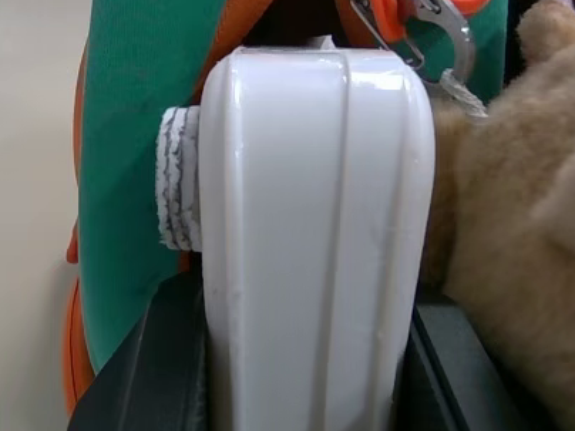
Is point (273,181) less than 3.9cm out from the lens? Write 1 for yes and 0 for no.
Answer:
0
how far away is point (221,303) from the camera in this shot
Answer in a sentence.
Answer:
Point (221,303) sits 6.5cm from the camera.
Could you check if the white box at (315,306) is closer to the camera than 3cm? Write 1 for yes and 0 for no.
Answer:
0
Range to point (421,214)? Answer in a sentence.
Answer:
Point (421,214) appears at a camera distance of 6.6cm.
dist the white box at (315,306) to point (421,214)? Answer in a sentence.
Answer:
Point (421,214) lies at a distance from the white box at (315,306) of about 1.6cm.
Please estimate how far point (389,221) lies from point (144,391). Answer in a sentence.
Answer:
A string stretched from point (389,221) to point (144,391) would measure 3.3cm.
